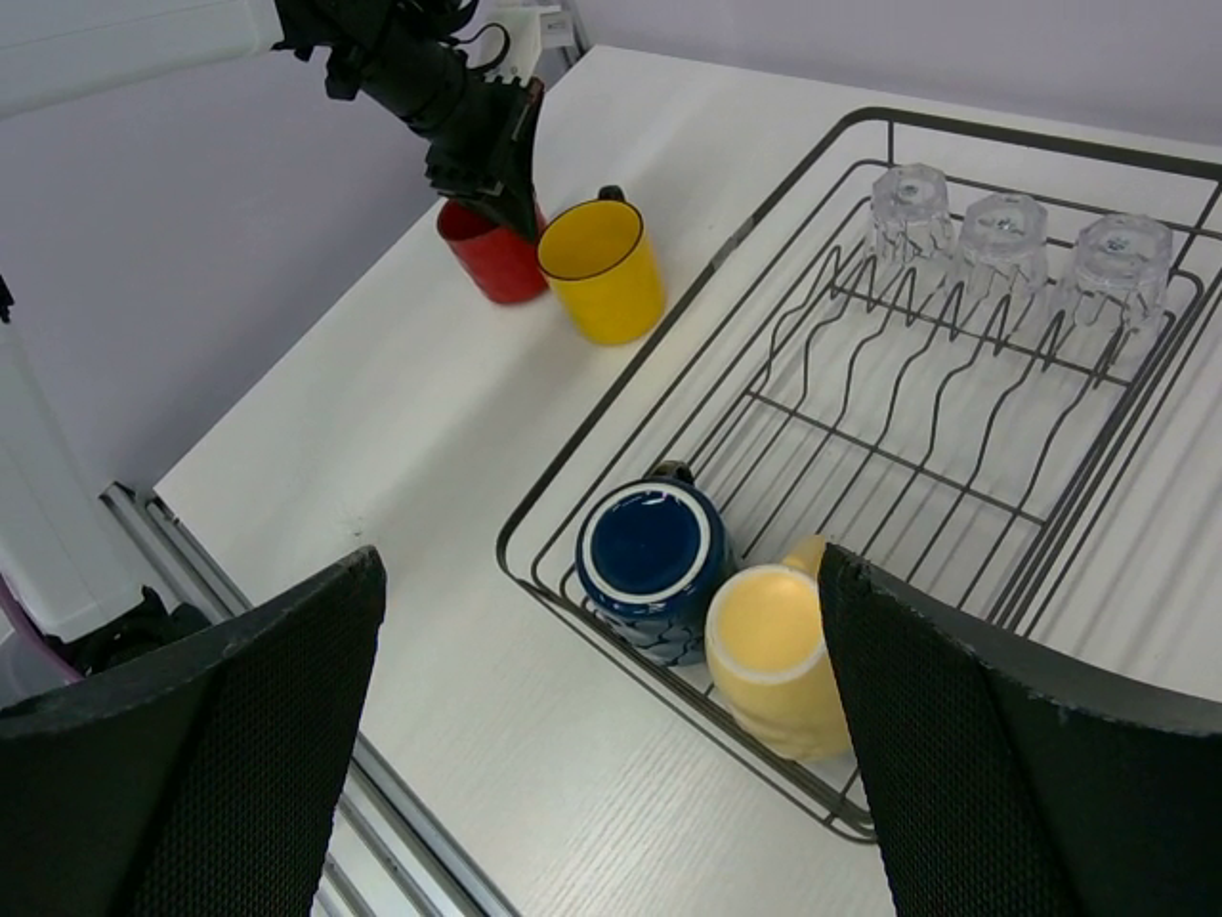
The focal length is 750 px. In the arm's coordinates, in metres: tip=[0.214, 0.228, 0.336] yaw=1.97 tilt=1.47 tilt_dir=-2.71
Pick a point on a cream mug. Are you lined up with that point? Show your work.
Cream mug: pixel (766, 644)
Where the gripper would land if it went straight down: (791, 814)
Error right in the image ≈ 0.011 m (measured in the arm's xy plane; from this camera angle, the point appears left of the landing spot)
Error up in the image ≈ 0.050 m
Image right, in the arm's axes = (cos(yaw), sin(yaw)) = (cos(1.97), sin(1.97)) = (-0.389, 0.921)
Image up, in the arm's axes = (-sin(yaw), cos(yaw)) = (-0.921, -0.389)
Move = error right × image right + error up × image up = 0.011 × (-0.389, 0.921) + 0.050 × (-0.921, -0.389) = (-0.050, -0.009) m
Goal = tip + move = (0.214, 0.228) + (-0.050, -0.009) = (0.164, 0.219) m
Length of the move = √((-0.050)² + (-0.009)²) = 0.051 m
Lined up (within 0.02 m)? 0.051 ≥ 0.02, so no
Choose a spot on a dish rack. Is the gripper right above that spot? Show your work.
Dish rack: pixel (957, 438)
Where the gripper would land if it went straight down: (791, 814)
Error right in the image ≈ 0.138 m
Error up in the image ≈ 0.214 m
Image right, in the arm's axes = (cos(yaw), sin(yaw)) = (cos(1.97), sin(1.97)) = (-0.389, 0.921)
Image up, in the arm's axes = (-sin(yaw), cos(yaw)) = (-0.921, -0.389)
Move = error right × image right + error up × image up = 0.138 × (-0.389, 0.921) + 0.214 × (-0.921, -0.389) = (-0.251, 0.044) m
Goal = tip + move = (0.214, 0.228) + (-0.251, 0.044) = (-0.037, 0.272) m
Length of the move = √((-0.251)² + 0.044²) = 0.255 m
Lined up (within 0.02 m)? 0.255 ≥ 0.02, so no
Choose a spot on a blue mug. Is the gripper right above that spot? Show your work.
Blue mug: pixel (655, 554)
Where the gripper would land if it went straight down: (791, 814)
Error right in the image ≈ -0.042 m
Error up in the image ≈ 0.112 m
Image right, in the arm's axes = (cos(yaw), sin(yaw)) = (cos(1.97), sin(1.97)) = (-0.389, 0.921)
Image up, in the arm's axes = (-sin(yaw), cos(yaw)) = (-0.921, -0.389)
Move = error right × image right + error up × image up = -0.042 × (-0.389, 0.921) + 0.112 × (-0.921, -0.389) = (-0.087, -0.082) m
Goal = tip + move = (0.214, 0.228) + (-0.087, -0.082) = (0.127, 0.146) m
Length of the move = √((-0.087)² + (-0.082)²) = 0.120 m
Lined up (within 0.02 m)? 0.120 ≥ 0.02, so no
